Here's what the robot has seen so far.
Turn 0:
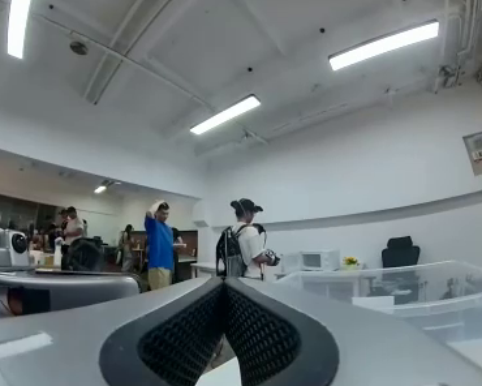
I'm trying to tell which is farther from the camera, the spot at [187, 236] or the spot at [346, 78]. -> the spot at [187, 236]
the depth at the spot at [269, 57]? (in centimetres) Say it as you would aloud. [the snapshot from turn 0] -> two hundred twenty-one centimetres
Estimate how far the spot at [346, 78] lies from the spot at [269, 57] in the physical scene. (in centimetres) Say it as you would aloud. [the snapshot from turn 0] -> one hundred sixteen centimetres
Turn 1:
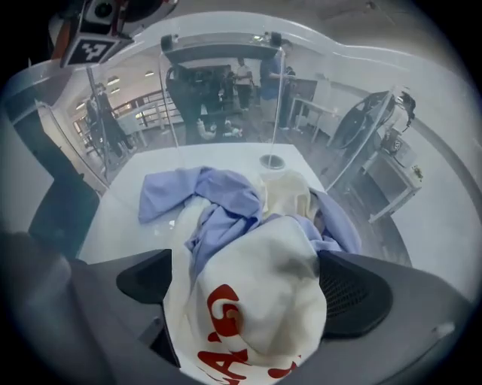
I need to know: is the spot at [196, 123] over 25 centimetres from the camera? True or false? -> true
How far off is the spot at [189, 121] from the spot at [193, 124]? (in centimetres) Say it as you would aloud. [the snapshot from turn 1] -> three centimetres
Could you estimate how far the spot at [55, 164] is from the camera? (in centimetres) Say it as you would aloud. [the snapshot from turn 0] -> two hundred fifteen centimetres
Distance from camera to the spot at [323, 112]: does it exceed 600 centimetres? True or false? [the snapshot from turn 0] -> false
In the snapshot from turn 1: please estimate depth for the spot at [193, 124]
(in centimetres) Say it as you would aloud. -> fifty-eight centimetres
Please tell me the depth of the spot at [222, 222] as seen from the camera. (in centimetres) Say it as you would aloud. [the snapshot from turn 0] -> four hundred sixteen centimetres
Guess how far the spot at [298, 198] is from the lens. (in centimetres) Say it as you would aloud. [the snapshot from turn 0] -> three hundred twenty-three centimetres
